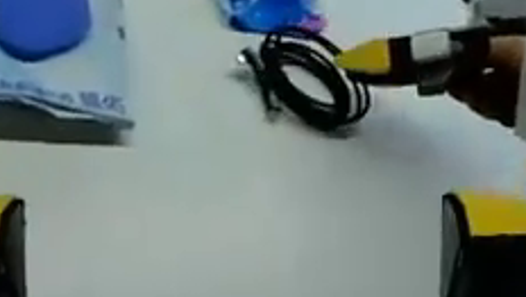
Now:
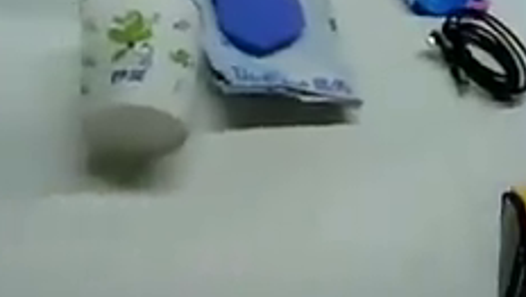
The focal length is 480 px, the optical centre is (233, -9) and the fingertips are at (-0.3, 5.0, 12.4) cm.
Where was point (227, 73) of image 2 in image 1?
out of view
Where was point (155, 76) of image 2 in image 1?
out of view
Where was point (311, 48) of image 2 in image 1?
[90, 57]
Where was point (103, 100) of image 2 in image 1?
out of view
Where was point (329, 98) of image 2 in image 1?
[93, 116]
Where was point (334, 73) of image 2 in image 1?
[108, 88]
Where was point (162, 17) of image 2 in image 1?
out of view
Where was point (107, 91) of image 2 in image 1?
out of view
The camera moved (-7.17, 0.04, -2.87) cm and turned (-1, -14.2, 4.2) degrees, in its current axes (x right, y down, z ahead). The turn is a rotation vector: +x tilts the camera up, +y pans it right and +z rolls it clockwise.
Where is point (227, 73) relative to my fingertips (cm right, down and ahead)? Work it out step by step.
In image 1: out of view, so can't triangulate
Estimated depth ≈ 28.7 cm
Right of the camera = (x - centre x) * depth / focal length = (227 - 233) * 28.7 / 480 = -0.4 cm
Down from the camera = (y - centre y) * depth / focal length = (73 - (-9)) * 28.7 / 480 = 4.9 cm
From the fingertips = (right, down, depth) - fingertips = (-0.4, 4.9, 28.7) - (-0.3, 5.0, 12.4) = (-0.1, -0.1, 16.3) cm
If I closed now, would that point be between the fingertips? no
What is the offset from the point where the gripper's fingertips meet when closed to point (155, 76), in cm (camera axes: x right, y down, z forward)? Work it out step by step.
In image 1: out of view, so can't triangulate
Estimated depth ≈ 22.2 cm
Right of the camera = (x - centre x) * depth / focal length = (155 - 233) * 22.2 / 480 = -3.6 cm
Down from the camera = (y - centre y) * depth / focal length = (76 - (-9)) * 22.2 / 480 = 3.9 cm
From the fingertips = (right, down, depth) - fingertips = (-3.6, 3.9, 22.2) - (-0.3, 5.0, 12.4) = (-3.3, -1.1, 9.8) cm
If I closed now, would that point be between the fingertips? no
